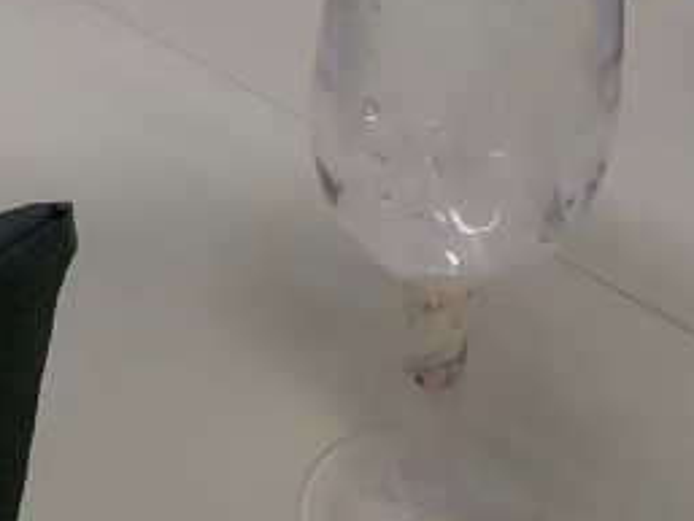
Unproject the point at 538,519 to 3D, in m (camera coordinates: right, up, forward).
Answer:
(0.052, -0.070, 0.301)

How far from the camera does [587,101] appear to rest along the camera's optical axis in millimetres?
213

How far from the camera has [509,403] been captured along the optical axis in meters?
0.338

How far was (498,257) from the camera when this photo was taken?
8.91 inches

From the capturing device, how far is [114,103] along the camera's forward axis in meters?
0.491

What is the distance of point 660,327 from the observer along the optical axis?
0.377 meters

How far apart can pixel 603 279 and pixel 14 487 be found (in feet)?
1.104

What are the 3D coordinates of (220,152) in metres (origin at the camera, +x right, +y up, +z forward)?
(-0.055, 0.048, 0.458)

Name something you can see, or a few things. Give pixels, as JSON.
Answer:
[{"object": "wine glass", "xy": [465, 217]}]

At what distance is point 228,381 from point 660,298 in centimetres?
16.3

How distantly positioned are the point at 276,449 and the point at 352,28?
5.87 inches

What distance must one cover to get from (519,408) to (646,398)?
4.3cm

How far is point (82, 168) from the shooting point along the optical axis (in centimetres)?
43.8

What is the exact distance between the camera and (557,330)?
373 mm

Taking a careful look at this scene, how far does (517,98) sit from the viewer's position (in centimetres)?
20.5
